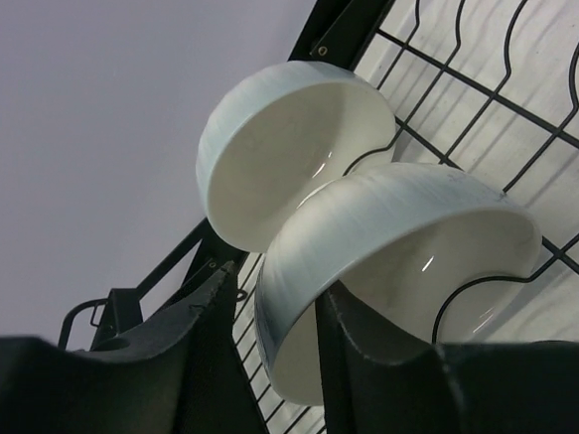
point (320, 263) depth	0.117 m
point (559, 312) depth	0.165 m
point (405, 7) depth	0.252 m
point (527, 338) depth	0.174 m
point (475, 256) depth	0.165 m
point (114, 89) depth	0.321 m
